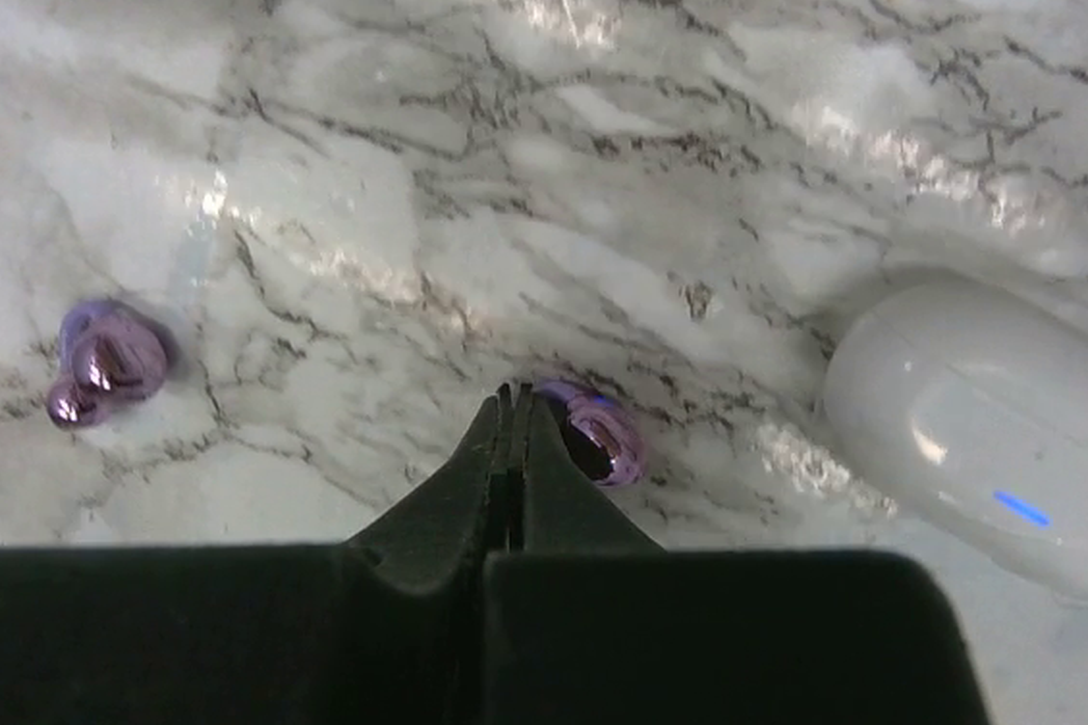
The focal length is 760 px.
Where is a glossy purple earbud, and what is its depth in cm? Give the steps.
Pixel: (602, 438)
Endpoints: (571, 383), (626, 482)
Apparent size = sqrt((626 - 571)**2 + (482 - 383)**2) = 113 px
True size ~ 2.2 cm
Depth = focal length * true size / apparent size = 760 * 2.2 / 113 = 14.8 cm
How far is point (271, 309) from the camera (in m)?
0.157
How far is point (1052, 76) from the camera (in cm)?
12.4
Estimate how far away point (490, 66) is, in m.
0.137
